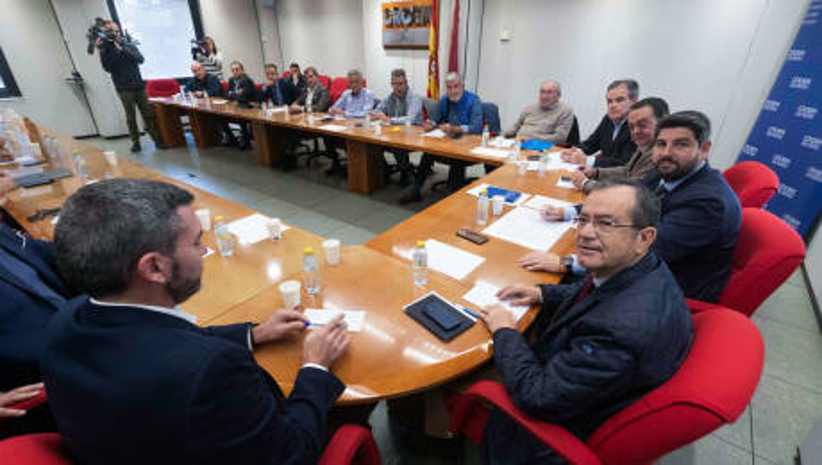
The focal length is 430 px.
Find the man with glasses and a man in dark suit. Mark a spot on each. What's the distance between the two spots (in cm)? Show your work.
Man with glasses: at (401, 115), depth: about 460.6 cm
Man in dark suit: at (694, 206), depth: about 185.4 cm
Offset in the image plane: about 175.4 cm
Depth offset = 460.6 - 185.4 = 275.2 cm
Total distance = sqrt(offset in the image plane^2 + depth offset^2) = sqrt(175.4^2 + 275.2^2) = 326.3 cm
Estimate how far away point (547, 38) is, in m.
5.052
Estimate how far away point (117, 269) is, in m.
1.133
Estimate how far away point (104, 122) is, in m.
6.418
